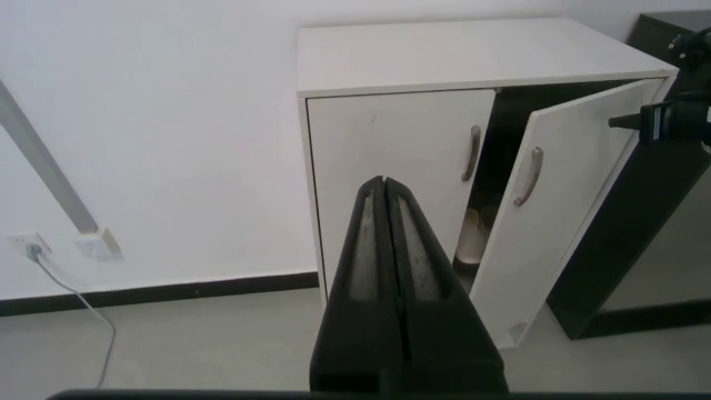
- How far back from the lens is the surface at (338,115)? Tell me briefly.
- Looks like 521mm.
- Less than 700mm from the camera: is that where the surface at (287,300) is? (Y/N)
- N.
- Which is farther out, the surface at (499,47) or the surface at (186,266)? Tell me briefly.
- The surface at (186,266), by depth.
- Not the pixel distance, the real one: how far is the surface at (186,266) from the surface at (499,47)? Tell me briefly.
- About 1072mm, straight-line.
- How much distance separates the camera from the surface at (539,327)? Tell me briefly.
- 1191mm.
